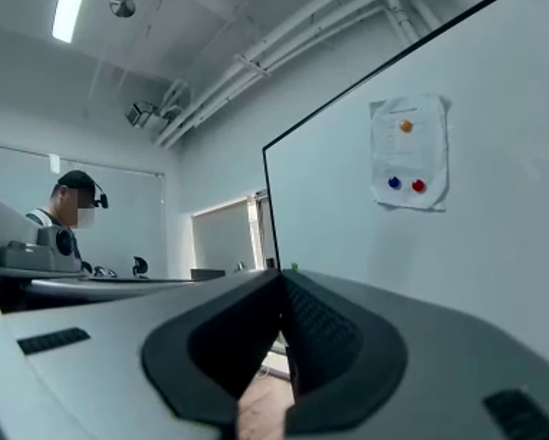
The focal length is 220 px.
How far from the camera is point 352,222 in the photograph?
2.158 ft

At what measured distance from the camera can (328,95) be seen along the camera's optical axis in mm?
1575

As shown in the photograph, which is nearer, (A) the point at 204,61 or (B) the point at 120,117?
(A) the point at 204,61

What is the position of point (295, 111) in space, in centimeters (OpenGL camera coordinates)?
(19.1, 98.0, -180.5)

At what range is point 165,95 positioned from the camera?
2.510 m

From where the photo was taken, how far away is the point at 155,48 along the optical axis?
83.22 inches

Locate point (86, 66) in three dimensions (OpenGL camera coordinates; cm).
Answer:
(-298.0, 217.2, -220.6)

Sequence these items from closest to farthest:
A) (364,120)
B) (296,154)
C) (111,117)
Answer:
1. (364,120)
2. (296,154)
3. (111,117)

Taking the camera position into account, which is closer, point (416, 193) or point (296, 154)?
point (416, 193)

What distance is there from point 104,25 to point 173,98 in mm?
1388

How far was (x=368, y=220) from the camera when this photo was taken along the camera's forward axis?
614mm

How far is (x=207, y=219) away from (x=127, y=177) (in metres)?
1.299

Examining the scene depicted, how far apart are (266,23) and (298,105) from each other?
3.875 feet

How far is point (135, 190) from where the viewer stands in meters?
2.769

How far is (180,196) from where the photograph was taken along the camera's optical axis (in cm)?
320.2

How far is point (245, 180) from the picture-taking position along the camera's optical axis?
7.540 ft

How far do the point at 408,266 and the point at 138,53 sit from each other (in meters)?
3.645

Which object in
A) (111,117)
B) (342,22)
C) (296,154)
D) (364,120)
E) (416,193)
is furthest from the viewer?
(111,117)

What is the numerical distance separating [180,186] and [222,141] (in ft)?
3.717

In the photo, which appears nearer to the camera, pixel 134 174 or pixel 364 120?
pixel 364 120

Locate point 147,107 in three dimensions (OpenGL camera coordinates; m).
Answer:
(-1.888, 1.556, -2.621)

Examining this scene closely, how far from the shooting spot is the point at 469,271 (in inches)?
15.99

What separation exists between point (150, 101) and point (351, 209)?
3.713m
